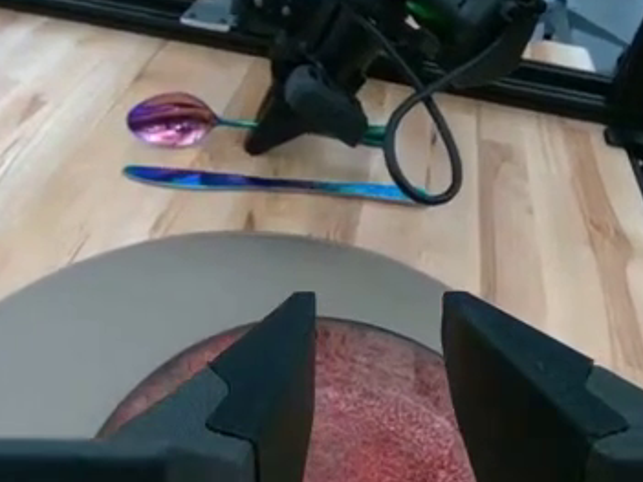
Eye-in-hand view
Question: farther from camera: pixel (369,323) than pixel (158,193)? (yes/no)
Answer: no

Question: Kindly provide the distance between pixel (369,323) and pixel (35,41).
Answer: Somewhere around 449 millimeters.

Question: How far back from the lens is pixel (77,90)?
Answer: I'd estimate 511 millimeters.

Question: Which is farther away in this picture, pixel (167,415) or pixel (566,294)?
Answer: That would be pixel (566,294).

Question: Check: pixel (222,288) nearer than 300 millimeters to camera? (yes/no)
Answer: no

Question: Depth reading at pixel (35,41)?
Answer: About 565 millimeters from the camera.

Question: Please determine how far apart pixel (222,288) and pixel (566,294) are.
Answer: The distance is about 231 millimeters.

